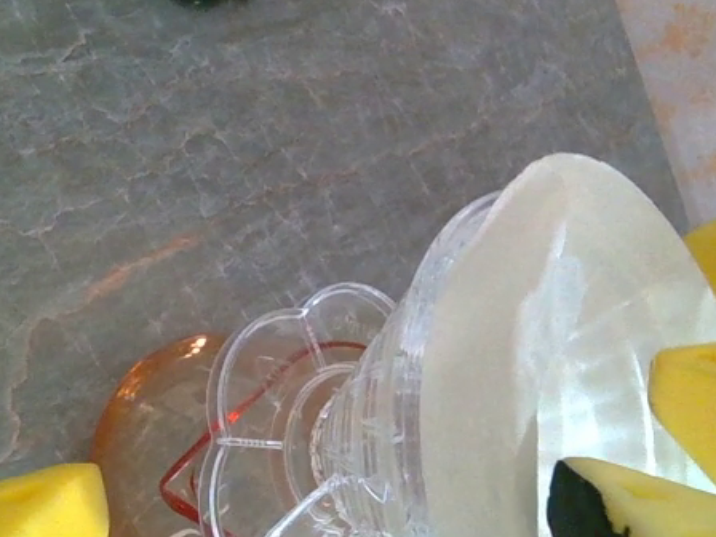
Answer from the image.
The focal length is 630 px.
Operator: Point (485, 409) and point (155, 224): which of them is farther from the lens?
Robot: Point (155, 224)
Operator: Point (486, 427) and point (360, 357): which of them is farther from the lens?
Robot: Point (360, 357)
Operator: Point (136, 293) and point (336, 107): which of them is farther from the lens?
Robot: Point (336, 107)
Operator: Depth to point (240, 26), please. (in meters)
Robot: 0.312 meters
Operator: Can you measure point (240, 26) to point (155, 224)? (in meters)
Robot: 0.121 meters
